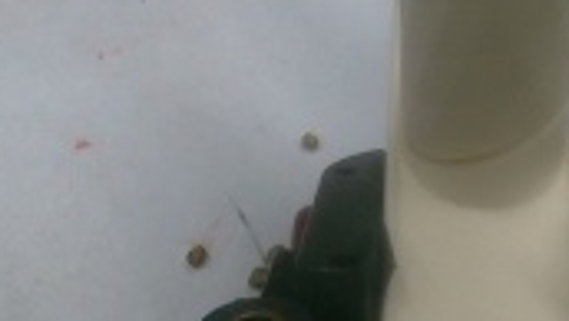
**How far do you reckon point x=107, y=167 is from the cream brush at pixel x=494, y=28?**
13.9 cm

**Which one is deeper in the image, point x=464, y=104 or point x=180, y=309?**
point x=180, y=309

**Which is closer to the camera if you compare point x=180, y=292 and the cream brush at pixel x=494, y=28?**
the cream brush at pixel x=494, y=28

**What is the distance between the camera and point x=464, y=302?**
8.2 cm

